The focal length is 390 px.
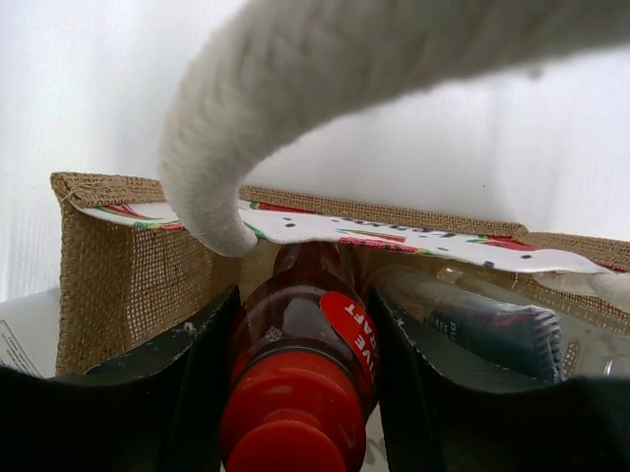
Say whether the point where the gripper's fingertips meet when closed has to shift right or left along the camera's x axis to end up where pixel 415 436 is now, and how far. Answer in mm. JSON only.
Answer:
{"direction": "right", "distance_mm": 27}

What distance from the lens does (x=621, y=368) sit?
0.335 feet

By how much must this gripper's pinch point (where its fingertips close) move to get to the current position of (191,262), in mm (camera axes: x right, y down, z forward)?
(-55, -9, 34)

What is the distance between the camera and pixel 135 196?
0.136 m

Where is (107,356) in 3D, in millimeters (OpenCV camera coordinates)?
(-74, 42, 136)

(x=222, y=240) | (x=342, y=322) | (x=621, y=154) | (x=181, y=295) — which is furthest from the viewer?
(x=621, y=154)

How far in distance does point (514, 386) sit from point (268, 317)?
0.061 m

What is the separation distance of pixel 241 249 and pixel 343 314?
0.033m

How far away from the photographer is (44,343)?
24.0 centimetres

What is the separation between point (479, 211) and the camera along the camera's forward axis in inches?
10.22

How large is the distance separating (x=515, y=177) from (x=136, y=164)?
25.7 centimetres

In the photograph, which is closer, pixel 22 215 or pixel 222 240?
pixel 222 240

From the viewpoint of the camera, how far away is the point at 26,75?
261mm

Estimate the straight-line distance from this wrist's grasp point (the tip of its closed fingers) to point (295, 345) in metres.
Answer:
0.057

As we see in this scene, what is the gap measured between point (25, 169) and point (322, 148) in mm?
206

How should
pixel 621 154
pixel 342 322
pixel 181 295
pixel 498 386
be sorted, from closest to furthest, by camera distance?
pixel 498 386 → pixel 342 322 → pixel 181 295 → pixel 621 154

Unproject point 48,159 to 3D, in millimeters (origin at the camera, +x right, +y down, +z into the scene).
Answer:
(-184, -55, 264)

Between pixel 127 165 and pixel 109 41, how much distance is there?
0.084 m

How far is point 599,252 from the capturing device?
170mm

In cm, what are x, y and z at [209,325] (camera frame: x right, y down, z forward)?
(-2.8, 2.3, 10.3)

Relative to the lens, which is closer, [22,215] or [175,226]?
[175,226]

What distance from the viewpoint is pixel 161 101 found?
0.853 feet

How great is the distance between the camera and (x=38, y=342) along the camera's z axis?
23.6 cm

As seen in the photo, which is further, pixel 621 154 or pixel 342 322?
pixel 621 154

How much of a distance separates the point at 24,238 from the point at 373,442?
0.872 ft

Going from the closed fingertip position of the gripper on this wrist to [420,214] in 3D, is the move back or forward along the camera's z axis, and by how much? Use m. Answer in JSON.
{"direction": "forward", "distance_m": 0.110}

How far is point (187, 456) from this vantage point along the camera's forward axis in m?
0.085
